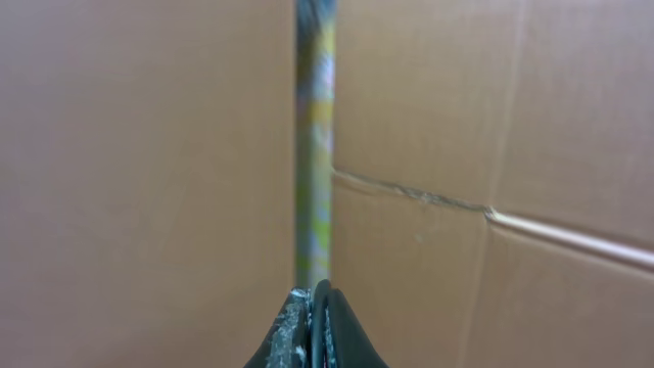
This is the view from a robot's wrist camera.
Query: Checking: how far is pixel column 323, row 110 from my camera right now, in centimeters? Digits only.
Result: 43
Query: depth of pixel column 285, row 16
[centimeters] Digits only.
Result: 36
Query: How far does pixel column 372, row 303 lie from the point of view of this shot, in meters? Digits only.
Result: 0.46
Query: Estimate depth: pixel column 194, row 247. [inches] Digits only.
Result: 13
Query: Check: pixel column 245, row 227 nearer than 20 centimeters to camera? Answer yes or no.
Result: no
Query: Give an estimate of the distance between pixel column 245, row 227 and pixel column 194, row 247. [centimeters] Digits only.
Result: 6
